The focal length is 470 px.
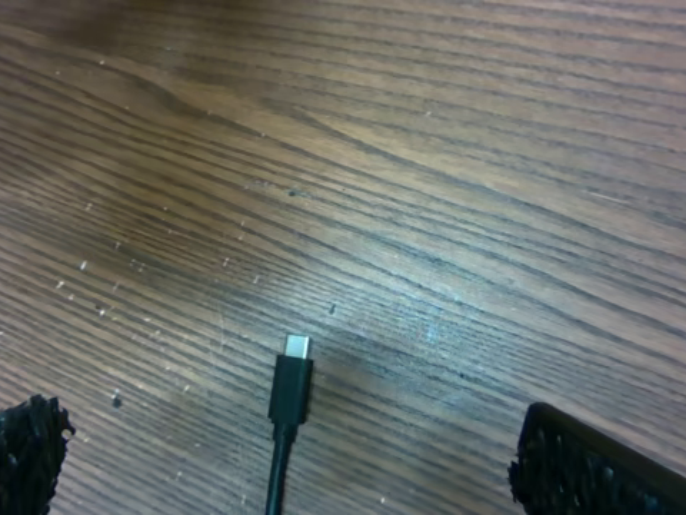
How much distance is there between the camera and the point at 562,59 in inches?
7.19

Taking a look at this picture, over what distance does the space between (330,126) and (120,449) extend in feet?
0.44

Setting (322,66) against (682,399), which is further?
(322,66)

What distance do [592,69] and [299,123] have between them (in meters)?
0.11

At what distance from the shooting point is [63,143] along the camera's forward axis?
0.17 meters

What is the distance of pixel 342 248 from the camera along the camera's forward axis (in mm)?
163

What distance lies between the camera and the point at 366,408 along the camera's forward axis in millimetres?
149

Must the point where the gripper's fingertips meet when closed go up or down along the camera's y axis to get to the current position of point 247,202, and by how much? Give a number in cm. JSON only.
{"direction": "up", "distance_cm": 5.5}

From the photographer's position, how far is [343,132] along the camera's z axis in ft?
0.57

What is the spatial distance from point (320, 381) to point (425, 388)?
3.3 centimetres

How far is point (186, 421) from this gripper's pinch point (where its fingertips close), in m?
0.07

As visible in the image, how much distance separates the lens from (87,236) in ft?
0.54

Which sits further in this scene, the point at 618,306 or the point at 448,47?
the point at 448,47

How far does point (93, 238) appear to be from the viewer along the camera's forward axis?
0.16 meters

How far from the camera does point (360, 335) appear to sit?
15.5 cm

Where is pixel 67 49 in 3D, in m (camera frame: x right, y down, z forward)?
(-0.118, -0.089, 0.186)

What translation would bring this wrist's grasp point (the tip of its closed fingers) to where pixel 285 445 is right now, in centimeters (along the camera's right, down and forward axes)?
(-0.9, 2.4, 4.9)

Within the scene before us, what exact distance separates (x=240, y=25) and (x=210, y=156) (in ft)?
0.20

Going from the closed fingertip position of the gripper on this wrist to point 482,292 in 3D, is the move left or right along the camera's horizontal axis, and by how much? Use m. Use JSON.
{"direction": "right", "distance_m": 0.055}

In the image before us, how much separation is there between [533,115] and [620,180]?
0.122ft

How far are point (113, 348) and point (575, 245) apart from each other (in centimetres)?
16.1

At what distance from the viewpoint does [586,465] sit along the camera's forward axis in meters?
0.08

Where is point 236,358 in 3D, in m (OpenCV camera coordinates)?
(-0.036, 0.034, 0.152)

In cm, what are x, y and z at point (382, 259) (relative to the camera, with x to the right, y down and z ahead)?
(1.3, 0.1, 16.2)
